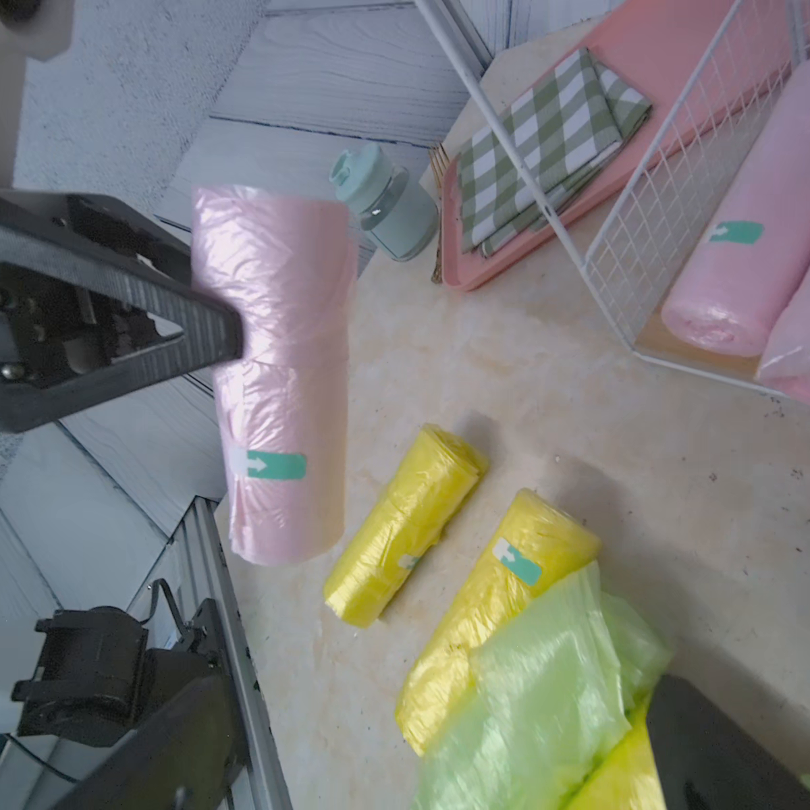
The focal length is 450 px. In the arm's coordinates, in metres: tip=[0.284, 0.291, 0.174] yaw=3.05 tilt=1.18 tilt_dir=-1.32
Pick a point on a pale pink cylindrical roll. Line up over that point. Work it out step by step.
Pale pink cylindrical roll: at (740, 277)
Going straight down, the gripper lands at: (682, 728)
Error right in the image ≈ 0.085 m
Error up in the image ≈ 0.156 m
Image right, in the arm's axes = (cos(yaw), sin(yaw)) = (cos(3.05), sin(3.05)) = (-0.996, 0.091)
Image up, in the arm's axes = (-sin(yaw), cos(yaw)) = (-0.091, -0.996)
Move = error right × image right + error up × image up = 0.085 × (-0.996, 0.091) + 0.156 × (-0.091, -0.996) = (-0.099, -0.148) m
Goal = tip + move = (0.284, 0.291) + (-0.099, -0.148) = (0.185, 0.143) m
Distance to move = √((-0.099)² + (-0.148)²) = 0.178 m
Lined up already (within 0.02 m)? 0.178 ≥ 0.02, so no
